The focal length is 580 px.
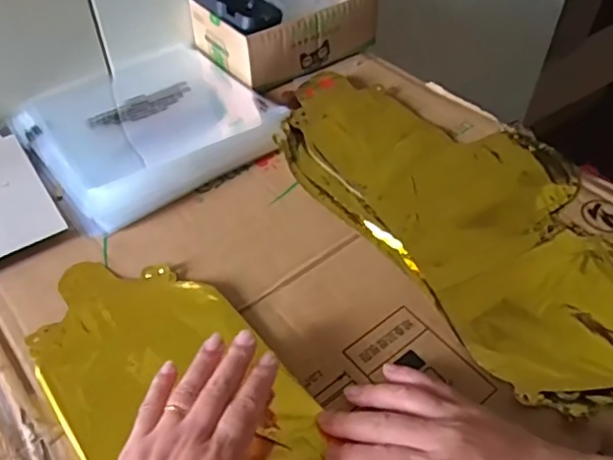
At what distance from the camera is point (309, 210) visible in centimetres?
53.1

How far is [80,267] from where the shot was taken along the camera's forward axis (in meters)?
0.489

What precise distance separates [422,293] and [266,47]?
1.062ft

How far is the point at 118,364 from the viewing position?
0.411 metres

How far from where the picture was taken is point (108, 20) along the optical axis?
0.749 m

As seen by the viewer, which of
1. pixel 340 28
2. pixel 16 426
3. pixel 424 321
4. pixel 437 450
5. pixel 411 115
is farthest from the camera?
pixel 340 28

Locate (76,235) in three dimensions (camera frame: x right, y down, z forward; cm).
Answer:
(-20.6, 0.5, 51.1)

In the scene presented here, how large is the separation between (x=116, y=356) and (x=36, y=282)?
0.118 metres

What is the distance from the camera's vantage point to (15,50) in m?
0.681

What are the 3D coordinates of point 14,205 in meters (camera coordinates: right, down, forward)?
(-0.270, -0.023, 0.524)

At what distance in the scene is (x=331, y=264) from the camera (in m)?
0.488

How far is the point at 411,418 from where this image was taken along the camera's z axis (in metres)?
0.358

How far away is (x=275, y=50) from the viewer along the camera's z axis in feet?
2.099

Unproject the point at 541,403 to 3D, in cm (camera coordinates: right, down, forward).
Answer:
(16.1, 11.9, 41.1)

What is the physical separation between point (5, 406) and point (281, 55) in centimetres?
44.4

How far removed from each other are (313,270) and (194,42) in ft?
1.241

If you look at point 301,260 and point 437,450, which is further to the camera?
point 301,260

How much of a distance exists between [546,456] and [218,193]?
0.349m

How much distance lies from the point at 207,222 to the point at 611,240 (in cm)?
34.8

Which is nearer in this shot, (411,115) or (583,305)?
(583,305)

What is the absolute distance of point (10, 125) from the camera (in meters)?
0.607

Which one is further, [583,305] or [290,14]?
[290,14]

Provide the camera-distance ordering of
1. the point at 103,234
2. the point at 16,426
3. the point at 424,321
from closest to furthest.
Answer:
1. the point at 16,426
2. the point at 424,321
3. the point at 103,234
